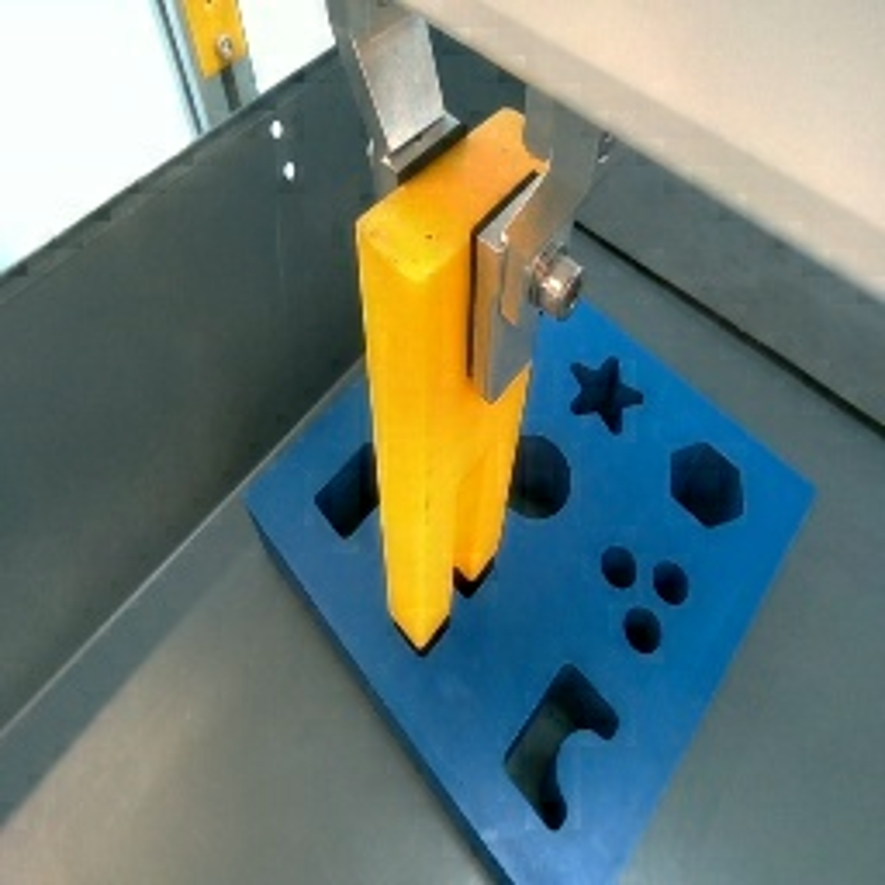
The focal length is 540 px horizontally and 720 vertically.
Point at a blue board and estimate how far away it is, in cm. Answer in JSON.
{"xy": [648, 534], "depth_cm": 28.8}
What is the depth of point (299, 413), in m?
0.383
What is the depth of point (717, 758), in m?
0.286
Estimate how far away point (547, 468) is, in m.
0.329
